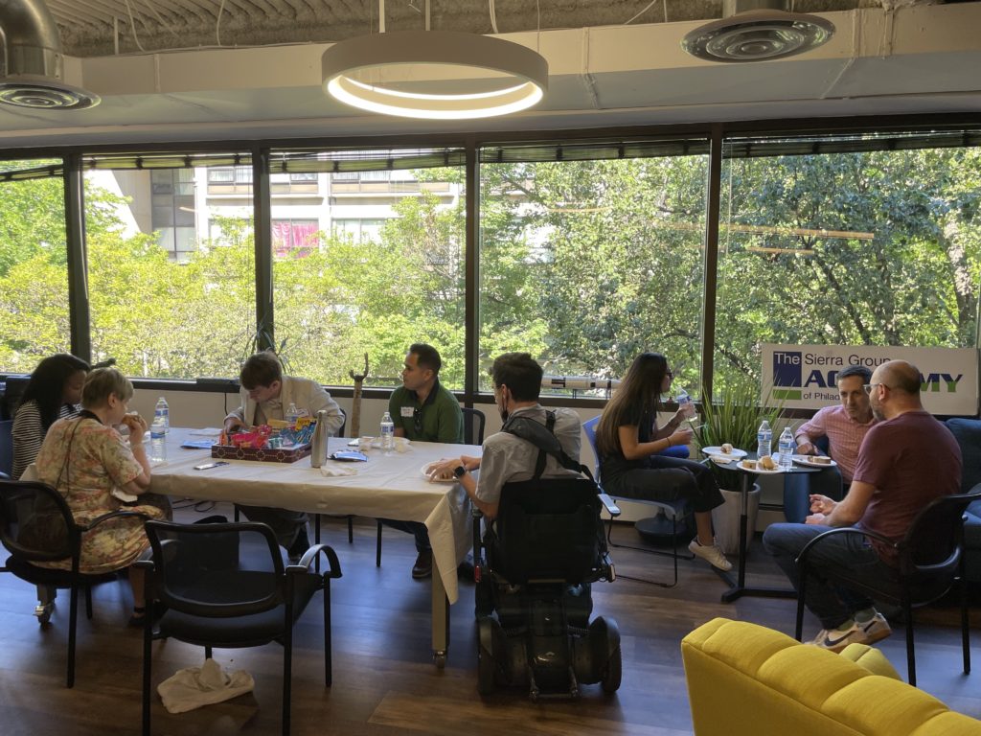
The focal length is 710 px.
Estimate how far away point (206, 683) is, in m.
2.713
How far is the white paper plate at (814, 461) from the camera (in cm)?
379.5
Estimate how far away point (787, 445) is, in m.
3.852
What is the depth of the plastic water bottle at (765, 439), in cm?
396.9
